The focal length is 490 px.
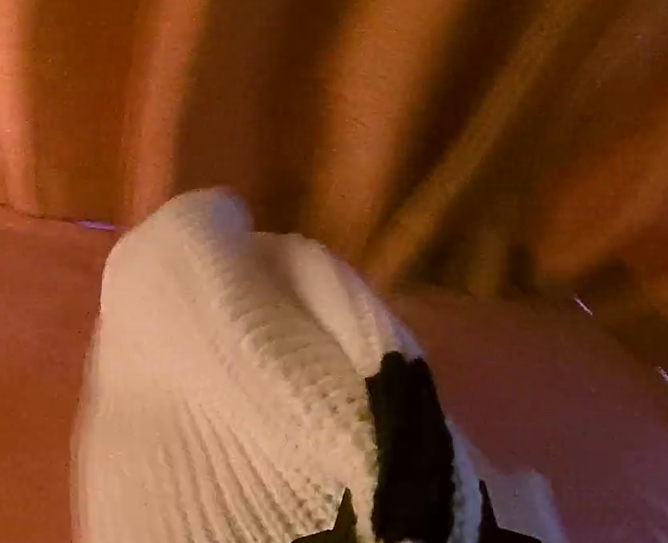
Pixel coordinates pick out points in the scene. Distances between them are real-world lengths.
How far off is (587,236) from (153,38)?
0.48 m

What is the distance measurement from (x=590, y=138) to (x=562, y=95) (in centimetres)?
7.6

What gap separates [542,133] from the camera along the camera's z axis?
41.1 centimetres

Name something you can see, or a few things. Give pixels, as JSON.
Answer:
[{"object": "small white ribbed knit garment", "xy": [224, 441]}]

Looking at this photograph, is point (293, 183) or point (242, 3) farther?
point (293, 183)

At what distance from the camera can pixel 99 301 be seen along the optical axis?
0.38 m

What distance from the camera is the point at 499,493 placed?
31.0 cm

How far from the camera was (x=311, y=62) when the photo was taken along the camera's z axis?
1.271ft

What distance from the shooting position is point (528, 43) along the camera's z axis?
13.88 inches

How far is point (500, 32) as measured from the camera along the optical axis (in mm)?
355

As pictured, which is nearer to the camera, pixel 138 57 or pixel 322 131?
pixel 138 57

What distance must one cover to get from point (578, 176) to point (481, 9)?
22.0cm

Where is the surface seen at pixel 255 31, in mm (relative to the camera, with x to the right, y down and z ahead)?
(-63, -180, 337)

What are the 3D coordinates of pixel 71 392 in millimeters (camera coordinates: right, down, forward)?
(-184, 73, 300)

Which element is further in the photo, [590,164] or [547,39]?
[590,164]

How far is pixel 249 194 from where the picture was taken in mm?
443

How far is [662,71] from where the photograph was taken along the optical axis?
0.36 m

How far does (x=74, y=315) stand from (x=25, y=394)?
0.09m
